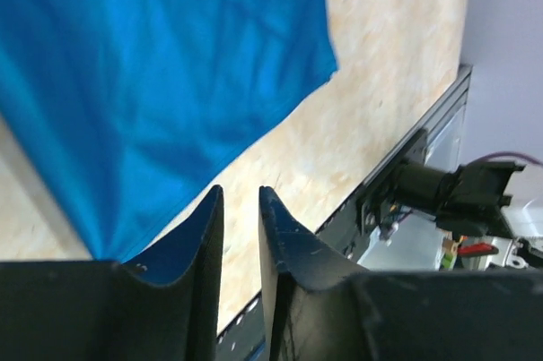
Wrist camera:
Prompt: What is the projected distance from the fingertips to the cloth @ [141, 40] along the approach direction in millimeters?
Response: 90

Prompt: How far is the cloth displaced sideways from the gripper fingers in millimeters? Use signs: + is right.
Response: -52

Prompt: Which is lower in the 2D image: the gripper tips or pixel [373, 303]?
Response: pixel [373, 303]

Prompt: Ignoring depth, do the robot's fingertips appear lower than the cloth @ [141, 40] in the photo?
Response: yes

